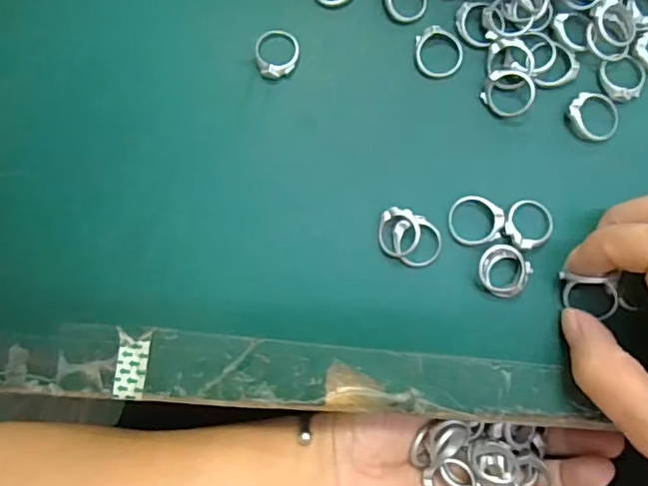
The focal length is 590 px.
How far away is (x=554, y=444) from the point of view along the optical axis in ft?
0.94

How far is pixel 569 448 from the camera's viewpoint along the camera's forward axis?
28.2cm

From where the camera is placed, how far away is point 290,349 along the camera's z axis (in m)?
0.25

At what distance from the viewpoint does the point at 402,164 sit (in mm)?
257

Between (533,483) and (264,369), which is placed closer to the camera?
(264,369)

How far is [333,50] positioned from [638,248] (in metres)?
0.15

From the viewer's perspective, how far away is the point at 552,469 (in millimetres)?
277

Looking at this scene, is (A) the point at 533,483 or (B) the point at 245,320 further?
(A) the point at 533,483

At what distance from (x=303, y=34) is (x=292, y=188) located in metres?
0.07

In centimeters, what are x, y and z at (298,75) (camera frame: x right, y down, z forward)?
(-1.2, -7.5, 25.9)

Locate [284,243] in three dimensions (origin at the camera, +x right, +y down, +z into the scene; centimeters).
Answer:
(-1.7, 0.0, 25.6)

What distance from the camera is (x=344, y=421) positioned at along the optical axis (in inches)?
10.69

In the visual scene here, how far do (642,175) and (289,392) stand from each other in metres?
0.18

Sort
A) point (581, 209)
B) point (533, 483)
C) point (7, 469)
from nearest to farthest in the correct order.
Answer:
point (7, 469) → point (581, 209) → point (533, 483)

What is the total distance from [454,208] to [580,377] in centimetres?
8.2

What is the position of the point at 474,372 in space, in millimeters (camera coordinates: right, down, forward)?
(63, 54, 250)

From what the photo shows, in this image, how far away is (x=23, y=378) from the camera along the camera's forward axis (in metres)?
0.25

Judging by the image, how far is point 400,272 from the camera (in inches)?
10.08

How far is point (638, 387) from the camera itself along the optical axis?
218mm

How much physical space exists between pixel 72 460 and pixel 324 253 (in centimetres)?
13.0

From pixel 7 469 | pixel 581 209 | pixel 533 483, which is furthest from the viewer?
pixel 533 483

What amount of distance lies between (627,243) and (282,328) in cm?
13.8
